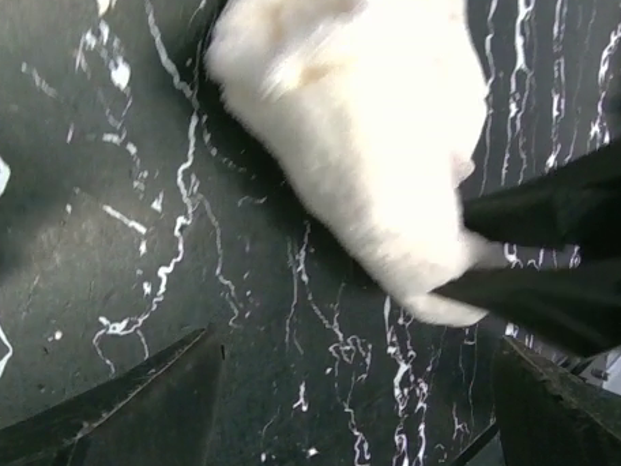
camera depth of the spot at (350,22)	0.193 m
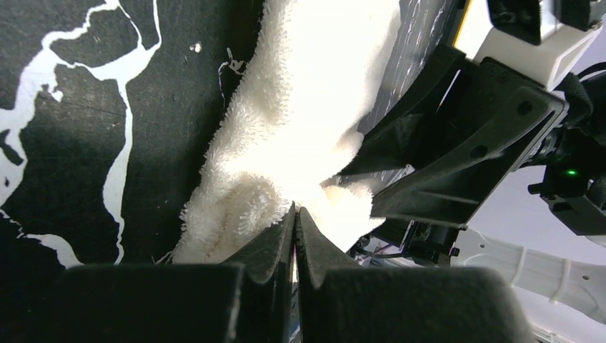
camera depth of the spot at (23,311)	0.076 m
